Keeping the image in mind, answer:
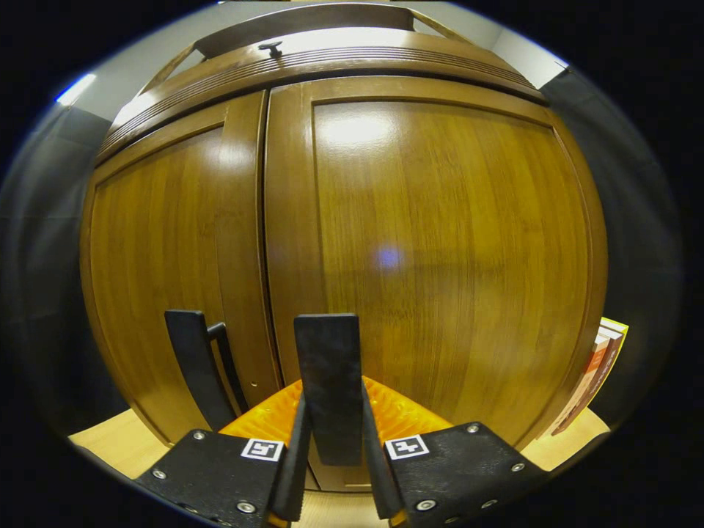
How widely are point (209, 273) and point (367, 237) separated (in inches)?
4.53

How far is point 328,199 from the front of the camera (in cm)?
14.0

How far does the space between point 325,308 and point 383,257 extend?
50 millimetres

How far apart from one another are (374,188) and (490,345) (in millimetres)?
149

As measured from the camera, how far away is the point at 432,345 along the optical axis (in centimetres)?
14.3

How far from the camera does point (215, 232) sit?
13.7cm

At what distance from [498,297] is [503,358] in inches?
2.33

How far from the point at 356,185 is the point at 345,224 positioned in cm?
2.9

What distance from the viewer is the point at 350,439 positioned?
10.1 centimetres

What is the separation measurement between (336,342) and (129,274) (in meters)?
0.212

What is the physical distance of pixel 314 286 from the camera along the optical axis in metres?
0.140

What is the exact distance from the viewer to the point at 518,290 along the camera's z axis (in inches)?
5.44

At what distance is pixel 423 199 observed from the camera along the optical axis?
0.451ft

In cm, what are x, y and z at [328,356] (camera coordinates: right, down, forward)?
(-1.1, 5.2, 10.6)

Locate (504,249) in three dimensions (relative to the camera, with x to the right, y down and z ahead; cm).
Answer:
(10.6, -1.2, 13.7)

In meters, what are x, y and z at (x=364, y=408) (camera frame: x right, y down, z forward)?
(0.008, 0.083, 0.098)

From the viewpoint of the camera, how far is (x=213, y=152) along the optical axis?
142 mm

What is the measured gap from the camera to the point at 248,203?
0.136 m
